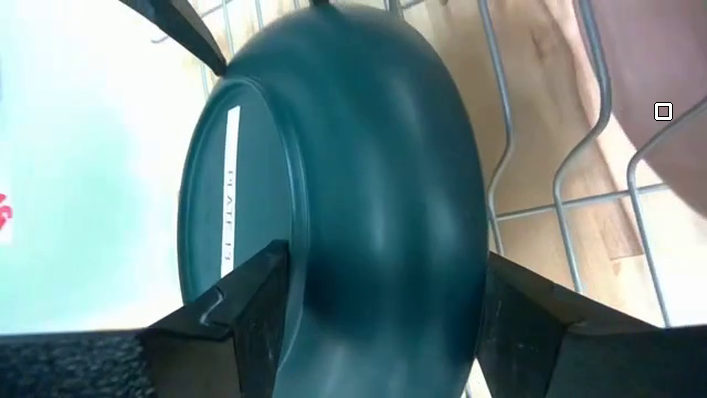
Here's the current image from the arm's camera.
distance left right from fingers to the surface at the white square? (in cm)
right 12.2 centimeters
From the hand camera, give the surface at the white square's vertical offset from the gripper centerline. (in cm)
up 3.6 centimeters
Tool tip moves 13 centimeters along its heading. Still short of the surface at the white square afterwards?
no
